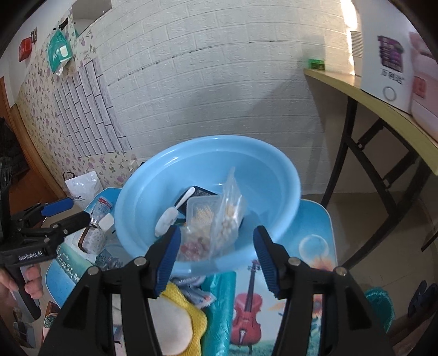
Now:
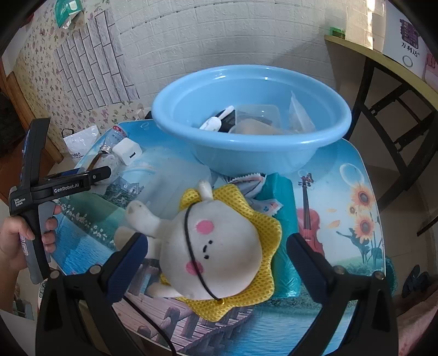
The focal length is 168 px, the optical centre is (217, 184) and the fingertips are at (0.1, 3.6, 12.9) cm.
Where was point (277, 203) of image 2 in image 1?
[211, 297]
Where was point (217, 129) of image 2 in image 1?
[175, 219]
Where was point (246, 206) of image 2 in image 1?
[182, 300]
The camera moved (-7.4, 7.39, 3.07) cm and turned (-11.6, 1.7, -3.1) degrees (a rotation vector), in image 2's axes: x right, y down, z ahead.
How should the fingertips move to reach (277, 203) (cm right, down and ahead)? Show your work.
In image 1: (211, 297)
Lens distortion: large, but it mostly cancels out here
Without the rotation = (211, 297) rotated by (11.6, -1.7, 3.1) degrees = (202, 253)
Parallax in x = 202 − 277 = -75 px
Pixels from centre = 202 − 217 = -15 px
Depth = (focal length × move right − pixels from centre × move ahead) ÷ parallax = (168 × (-7.4) − (-15) × 3.07) ÷ (-75) = (-1243.2 − (-46.05)) ÷ (-75) = -1197.15 ÷ (-75) = 16.0 cm
Right of the camera ≈ 6.0 cm
Down from the camera ≈ 1.8 cm
From the fingertips = (right, down, depth) − fingertips = (6.0, 1.8, 16.0) − (0.1, 3.6, 12.9) = (5.9, -1.8, 3.1) cm
Between the fingers? no
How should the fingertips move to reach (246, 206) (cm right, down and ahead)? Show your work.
In image 1: (182, 300)
Lens distortion: too large to triangulate
Estimated depth ≈ 14.0 cm
Right of the camera = (x − centre x) × depth ÷ focal length = (246 − 217) × 14.0 ÷ 168 = 2.4 cm
Down from the camera = (y − centre y) × depth ÷ focal length = (206 − 184) × 14.0 ÷ 168 = 1.8 cm
From the fingertips = (right, down, depth) − fingertips = (2.4, 1.8, 14.0) − (0.1, 3.6, 12.9) = (2.3, -1.8, 1.1) cm
Between the fingers? maybe
